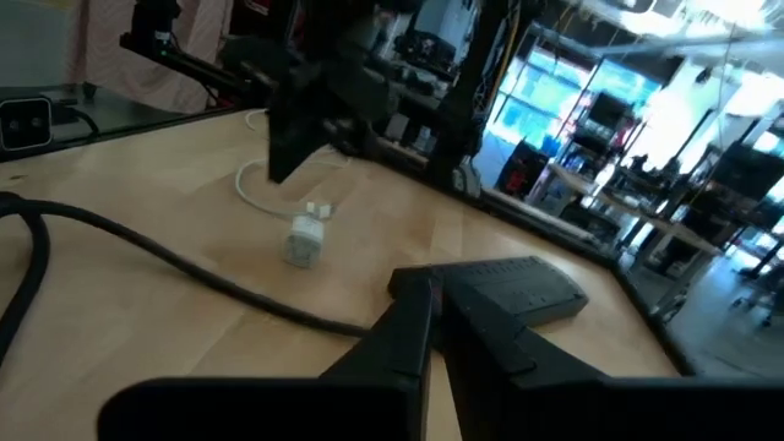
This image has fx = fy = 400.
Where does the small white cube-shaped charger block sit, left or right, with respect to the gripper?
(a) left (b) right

(a)

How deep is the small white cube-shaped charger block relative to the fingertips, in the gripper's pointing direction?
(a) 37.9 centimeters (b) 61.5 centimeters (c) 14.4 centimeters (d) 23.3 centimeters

(d)

